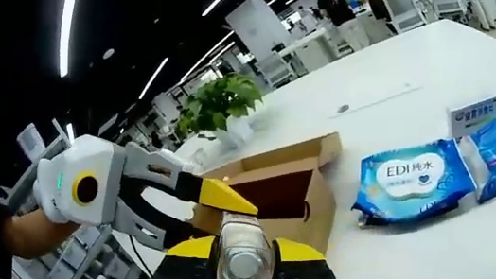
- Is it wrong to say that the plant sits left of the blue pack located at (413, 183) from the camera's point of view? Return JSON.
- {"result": "no"}
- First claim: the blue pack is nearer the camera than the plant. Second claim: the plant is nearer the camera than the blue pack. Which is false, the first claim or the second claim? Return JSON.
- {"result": "the second claim"}
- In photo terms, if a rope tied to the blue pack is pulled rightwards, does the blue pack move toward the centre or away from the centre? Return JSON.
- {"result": "away from the centre"}
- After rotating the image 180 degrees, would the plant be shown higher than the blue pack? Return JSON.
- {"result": "no"}
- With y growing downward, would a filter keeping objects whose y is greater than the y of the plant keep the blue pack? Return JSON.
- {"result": "yes"}
